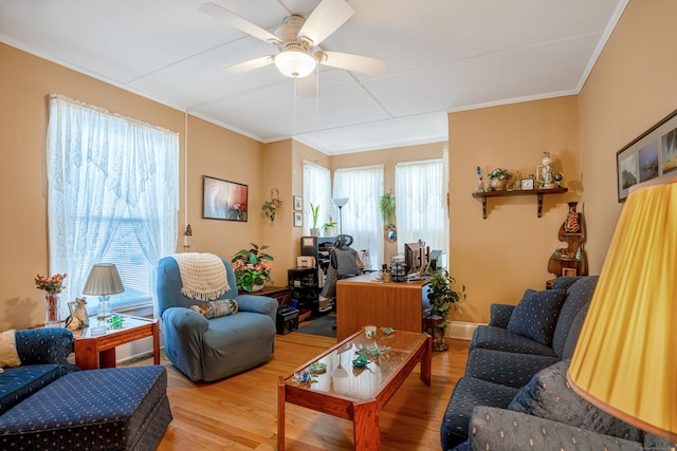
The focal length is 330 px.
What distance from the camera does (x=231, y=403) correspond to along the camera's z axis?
242 centimetres

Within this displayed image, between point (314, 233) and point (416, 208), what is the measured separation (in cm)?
169

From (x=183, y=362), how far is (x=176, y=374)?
0.31m

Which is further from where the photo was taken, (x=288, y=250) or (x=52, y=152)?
(x=288, y=250)

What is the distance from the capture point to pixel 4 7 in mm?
2121

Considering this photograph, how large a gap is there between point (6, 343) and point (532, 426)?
2801 mm

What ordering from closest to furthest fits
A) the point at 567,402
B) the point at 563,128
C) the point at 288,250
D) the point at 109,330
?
the point at 567,402 → the point at 109,330 → the point at 563,128 → the point at 288,250

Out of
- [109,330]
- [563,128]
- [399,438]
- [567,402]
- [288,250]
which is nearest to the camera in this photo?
[567,402]

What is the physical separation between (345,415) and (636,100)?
2512 millimetres

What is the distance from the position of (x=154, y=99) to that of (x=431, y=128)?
3.52 metres

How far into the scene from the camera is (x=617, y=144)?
2330mm

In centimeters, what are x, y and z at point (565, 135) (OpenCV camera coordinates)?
(240, -95, 344)

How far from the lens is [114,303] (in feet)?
10.2

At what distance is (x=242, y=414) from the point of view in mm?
2275

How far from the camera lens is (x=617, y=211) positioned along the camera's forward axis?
2324 mm

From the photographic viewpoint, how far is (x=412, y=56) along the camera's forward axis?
275 centimetres

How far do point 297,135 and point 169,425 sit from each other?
389 cm

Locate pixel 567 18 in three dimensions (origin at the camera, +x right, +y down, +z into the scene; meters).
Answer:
(1.60, -1.45, 2.27)

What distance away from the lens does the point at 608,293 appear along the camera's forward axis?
18.8 inches

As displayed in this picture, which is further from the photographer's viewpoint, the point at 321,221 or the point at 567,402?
the point at 321,221

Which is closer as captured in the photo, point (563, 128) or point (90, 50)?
point (90, 50)

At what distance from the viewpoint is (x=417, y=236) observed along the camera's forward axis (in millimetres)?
5242

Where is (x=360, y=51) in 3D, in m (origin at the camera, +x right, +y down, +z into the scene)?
(0.18, -1.43, 2.67)
